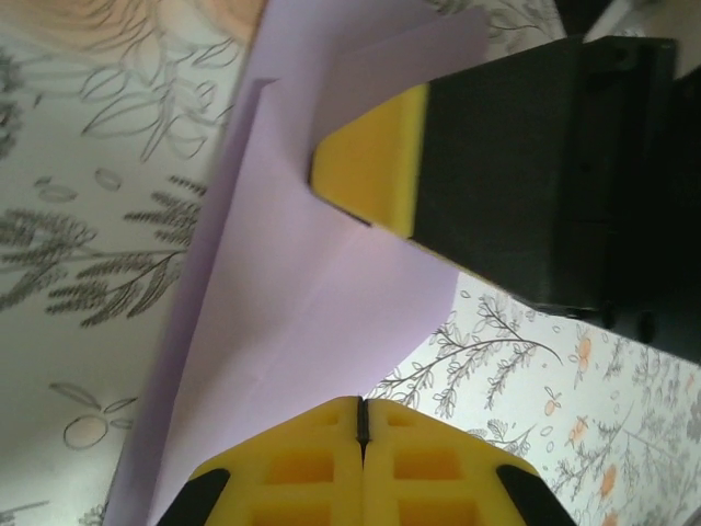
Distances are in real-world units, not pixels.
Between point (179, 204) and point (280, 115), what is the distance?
37mm

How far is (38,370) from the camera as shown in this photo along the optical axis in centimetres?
9.1

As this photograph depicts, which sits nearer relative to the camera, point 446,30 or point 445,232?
point 445,232

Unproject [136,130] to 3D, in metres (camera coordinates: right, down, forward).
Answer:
(-0.050, -0.031, 0.098)

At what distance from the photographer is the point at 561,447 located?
0.233 meters

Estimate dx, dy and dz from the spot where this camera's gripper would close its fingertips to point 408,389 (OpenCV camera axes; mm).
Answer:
(18, 12, 65)

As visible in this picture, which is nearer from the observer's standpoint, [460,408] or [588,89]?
[588,89]

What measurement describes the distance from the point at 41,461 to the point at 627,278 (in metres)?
0.134

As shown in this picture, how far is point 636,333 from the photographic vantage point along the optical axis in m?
0.086

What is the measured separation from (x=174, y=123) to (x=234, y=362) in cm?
6.4

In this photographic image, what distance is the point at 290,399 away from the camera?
0.424 ft

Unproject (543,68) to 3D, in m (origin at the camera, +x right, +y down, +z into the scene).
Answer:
(0.040, -0.042, 0.090)

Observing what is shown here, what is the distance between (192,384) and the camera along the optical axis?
0.111 meters

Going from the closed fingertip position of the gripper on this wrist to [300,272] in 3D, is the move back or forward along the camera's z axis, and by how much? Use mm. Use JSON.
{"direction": "forward", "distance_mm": 33}

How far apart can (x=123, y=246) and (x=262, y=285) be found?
37mm

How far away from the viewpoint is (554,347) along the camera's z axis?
0.218 m

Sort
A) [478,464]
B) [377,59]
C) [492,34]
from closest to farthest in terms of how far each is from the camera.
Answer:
[478,464]
[377,59]
[492,34]

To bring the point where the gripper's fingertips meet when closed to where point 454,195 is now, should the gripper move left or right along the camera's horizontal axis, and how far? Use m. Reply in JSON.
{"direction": "right", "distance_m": 0.020}

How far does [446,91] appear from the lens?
3.70 inches

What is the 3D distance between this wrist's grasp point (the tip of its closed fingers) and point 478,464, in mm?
34

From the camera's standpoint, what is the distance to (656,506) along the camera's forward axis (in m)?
0.333

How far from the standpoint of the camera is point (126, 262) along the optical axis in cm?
9.9

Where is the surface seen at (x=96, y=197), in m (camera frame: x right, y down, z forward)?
(-0.058, -0.015, 0.095)

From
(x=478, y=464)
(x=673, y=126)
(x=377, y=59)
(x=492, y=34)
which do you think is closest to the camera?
(x=478, y=464)

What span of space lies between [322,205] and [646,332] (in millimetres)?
87

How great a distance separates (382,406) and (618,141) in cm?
7.8

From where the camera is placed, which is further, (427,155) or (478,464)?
(427,155)
